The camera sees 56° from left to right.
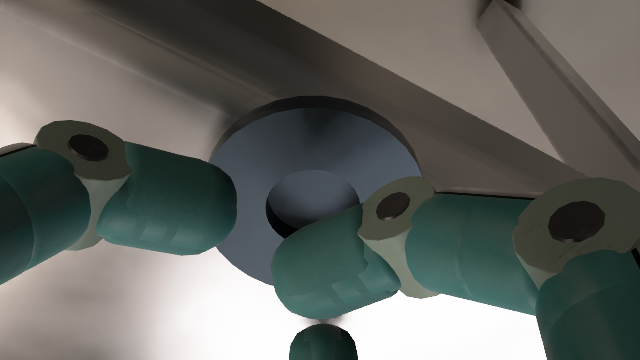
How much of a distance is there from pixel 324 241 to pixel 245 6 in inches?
2.63

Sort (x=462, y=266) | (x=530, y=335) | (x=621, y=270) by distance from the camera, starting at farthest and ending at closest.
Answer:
(x=530, y=335) → (x=462, y=266) → (x=621, y=270)

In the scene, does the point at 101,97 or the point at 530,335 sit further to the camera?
the point at 530,335

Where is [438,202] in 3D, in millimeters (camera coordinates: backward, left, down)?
(-99, -20, 4)

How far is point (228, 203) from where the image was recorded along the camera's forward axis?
0.109m

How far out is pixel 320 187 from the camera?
14.1cm

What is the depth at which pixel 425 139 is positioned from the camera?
0.468ft

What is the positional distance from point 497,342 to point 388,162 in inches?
2.90

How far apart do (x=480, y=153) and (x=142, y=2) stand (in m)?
0.087

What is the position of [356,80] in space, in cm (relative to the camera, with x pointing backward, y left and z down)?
(-14.4, -0.9, -2.4)

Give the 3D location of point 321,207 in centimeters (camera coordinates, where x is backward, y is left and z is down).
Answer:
(-14.4, 0.0, 0.7)

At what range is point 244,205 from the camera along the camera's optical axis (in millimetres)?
137

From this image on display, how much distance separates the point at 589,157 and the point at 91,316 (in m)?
0.540

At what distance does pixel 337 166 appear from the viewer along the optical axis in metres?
0.131

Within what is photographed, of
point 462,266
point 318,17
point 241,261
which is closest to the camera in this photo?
point 462,266

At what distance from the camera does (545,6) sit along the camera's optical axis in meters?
0.971

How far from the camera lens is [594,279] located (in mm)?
70

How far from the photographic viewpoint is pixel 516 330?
0.168 m

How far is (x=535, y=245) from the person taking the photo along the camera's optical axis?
80 mm

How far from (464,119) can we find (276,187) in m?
0.057

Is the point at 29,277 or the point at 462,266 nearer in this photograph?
the point at 462,266

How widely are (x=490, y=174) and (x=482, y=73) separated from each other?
3.076 feet

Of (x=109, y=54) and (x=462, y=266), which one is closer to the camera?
(x=462, y=266)
